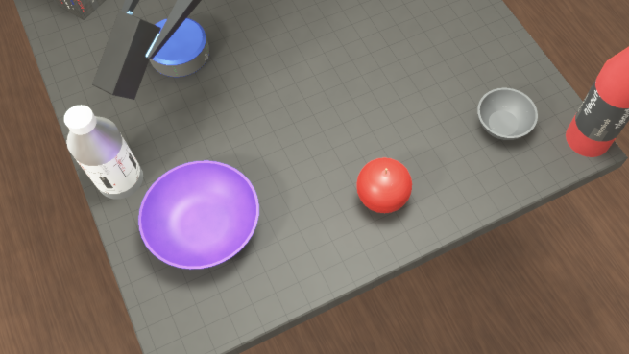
Estimate how far the bottle near <103, 153> lies from the can near <182, 50> in the physical scene. Use meters. Return JSON.
Answer:
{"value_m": 0.221}
Judging by depth only, is the block near <126, 56> nearer to the viewer than point <118, 134>? Return JSON.
Answer:
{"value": true}
Which is farther from the spot the photo was taken from, the bottle near <103, 153> or the can near <182, 50>? Return JSON.
Answer:
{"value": "can"}
